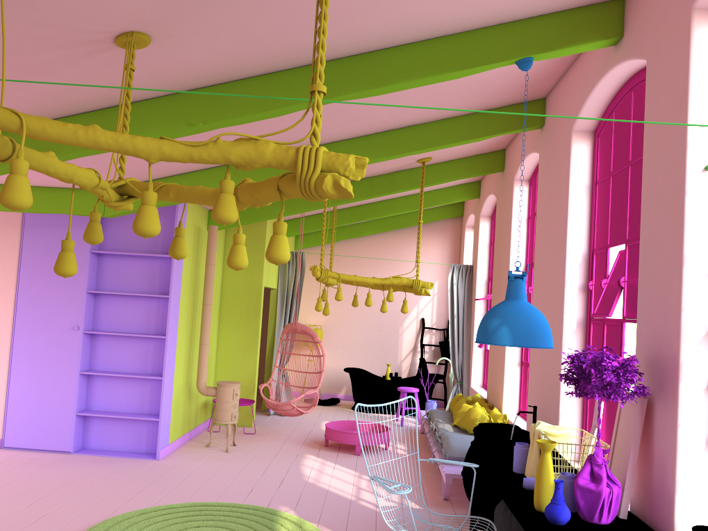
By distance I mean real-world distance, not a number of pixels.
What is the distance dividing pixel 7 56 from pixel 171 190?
1.23 metres

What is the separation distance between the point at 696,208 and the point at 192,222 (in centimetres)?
593

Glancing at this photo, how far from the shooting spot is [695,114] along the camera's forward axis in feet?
10.7

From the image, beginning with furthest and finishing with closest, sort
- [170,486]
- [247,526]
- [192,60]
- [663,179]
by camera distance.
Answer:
[170,486], [247,526], [192,60], [663,179]

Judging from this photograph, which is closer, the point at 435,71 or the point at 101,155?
the point at 435,71

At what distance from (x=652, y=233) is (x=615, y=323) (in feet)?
3.98

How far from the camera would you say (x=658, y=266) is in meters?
3.48

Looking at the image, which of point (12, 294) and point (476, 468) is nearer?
point (476, 468)

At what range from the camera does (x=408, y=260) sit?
12481 mm

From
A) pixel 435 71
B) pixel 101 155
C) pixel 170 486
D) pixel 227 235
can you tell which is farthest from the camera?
pixel 227 235

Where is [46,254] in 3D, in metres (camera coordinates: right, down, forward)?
(-3.59, -0.13, 7.19)

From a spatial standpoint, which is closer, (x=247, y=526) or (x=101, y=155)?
(x=247, y=526)

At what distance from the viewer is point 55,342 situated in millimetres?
7114

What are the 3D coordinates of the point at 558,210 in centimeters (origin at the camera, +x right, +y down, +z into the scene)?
(185, -49, 555)

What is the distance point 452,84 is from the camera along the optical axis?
5325mm

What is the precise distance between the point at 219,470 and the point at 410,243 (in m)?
6.88

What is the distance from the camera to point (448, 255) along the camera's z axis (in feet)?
40.9

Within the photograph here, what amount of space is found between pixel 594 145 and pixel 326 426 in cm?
489

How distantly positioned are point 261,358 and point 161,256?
569 cm

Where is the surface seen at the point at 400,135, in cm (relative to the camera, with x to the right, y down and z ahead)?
(48, -133, 632)

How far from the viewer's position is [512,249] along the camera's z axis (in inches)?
299

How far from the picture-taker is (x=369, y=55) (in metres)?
4.31

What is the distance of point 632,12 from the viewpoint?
4110 millimetres
